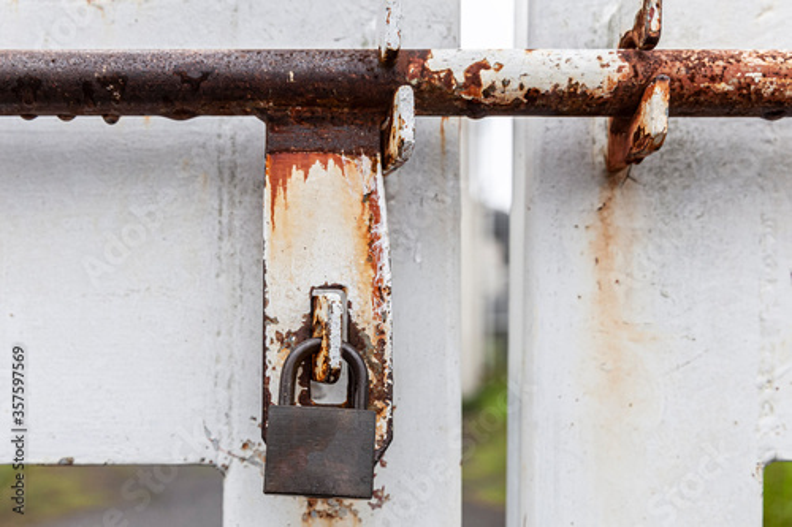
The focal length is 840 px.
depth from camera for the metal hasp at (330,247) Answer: Approximately 40.8 centimeters.
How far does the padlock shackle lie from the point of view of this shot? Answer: The camera is 38.8 centimeters from the padlock shackle.
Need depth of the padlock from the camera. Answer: 37.6 centimeters, roughly.
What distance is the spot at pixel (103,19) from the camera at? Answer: About 45.2 centimeters from the camera.
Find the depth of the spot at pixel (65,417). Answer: Its depth is about 45.2 centimeters.
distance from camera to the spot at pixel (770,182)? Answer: About 45.4 centimeters.
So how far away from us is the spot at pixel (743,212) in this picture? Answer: I'd estimate 45.4 centimeters.
